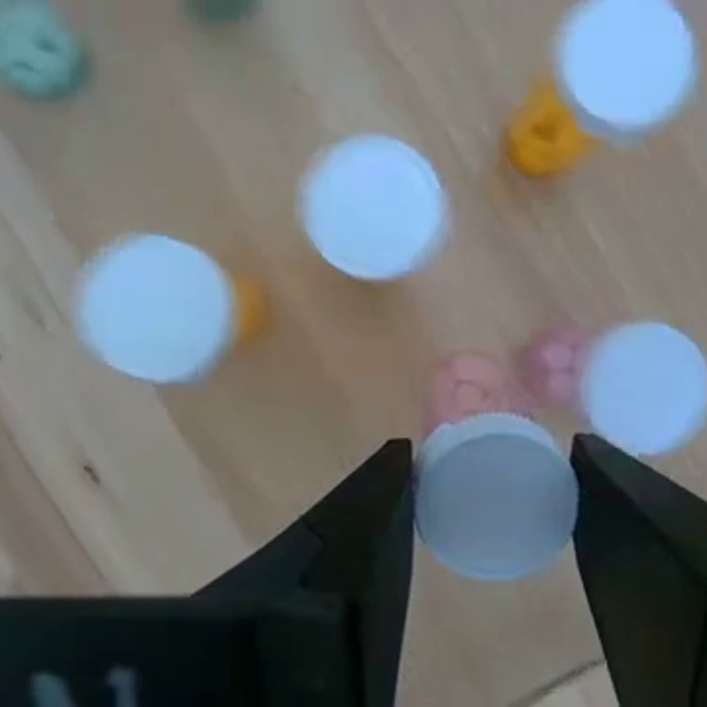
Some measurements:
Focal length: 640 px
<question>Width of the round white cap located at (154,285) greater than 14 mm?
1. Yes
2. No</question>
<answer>1.</answer>
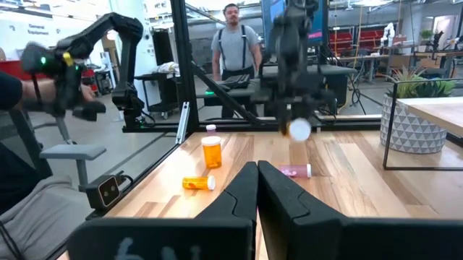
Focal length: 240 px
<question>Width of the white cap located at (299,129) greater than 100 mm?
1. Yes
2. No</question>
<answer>2.</answer>
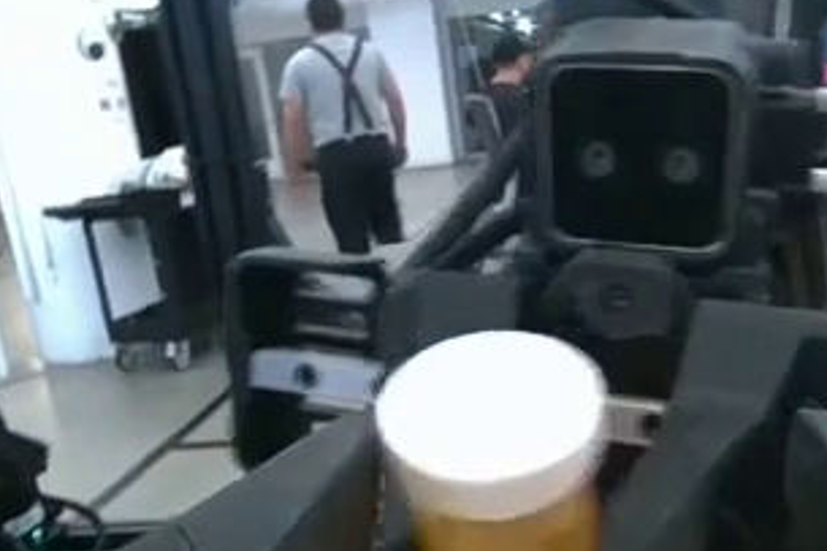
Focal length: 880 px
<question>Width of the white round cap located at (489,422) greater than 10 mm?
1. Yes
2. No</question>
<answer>1.</answer>
